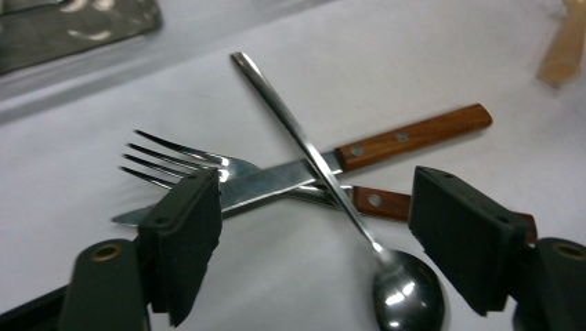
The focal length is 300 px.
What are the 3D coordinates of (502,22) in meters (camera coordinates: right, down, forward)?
(0.154, -0.106, 0.219)

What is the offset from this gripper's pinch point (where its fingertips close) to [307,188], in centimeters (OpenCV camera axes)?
(-0.2, 0.3, 3.3)

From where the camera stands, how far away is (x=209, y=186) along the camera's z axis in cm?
8.6

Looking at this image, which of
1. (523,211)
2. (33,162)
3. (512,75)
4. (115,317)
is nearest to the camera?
(115,317)

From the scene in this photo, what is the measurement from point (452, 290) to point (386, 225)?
0.143 ft

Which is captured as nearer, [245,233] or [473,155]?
[245,233]

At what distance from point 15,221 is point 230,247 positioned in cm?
9.2

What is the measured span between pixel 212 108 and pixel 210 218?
89 millimetres

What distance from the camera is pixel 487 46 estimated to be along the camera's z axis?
0.208 meters

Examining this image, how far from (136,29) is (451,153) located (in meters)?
0.189

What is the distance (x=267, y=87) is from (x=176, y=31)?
0.066 meters

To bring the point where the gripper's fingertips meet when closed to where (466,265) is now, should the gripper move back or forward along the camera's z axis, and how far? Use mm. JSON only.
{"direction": "back", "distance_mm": 36}

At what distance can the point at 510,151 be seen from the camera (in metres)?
0.180

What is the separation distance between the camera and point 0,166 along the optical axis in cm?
13.5

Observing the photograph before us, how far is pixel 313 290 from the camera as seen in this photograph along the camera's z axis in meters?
0.136

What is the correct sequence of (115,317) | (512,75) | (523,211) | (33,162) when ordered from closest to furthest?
(115,317) < (33,162) < (523,211) < (512,75)

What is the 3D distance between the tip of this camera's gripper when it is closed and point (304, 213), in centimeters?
3.8

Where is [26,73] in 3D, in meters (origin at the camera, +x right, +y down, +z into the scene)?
(-0.135, -0.047, 0.151)

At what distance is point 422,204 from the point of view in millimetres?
93

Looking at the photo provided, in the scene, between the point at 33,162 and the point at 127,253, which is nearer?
the point at 127,253

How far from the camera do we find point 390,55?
0.192 m

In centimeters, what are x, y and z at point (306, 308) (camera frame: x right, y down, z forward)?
(0.6, 6.4, 13.3)

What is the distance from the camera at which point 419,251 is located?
0.492 feet

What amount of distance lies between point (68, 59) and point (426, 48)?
21.3 cm

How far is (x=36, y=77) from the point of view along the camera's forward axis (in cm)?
15.1

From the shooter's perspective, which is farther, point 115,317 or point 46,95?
point 46,95

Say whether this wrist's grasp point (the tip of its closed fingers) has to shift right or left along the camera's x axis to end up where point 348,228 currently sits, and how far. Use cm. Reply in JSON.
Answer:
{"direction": "right", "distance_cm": 1.8}
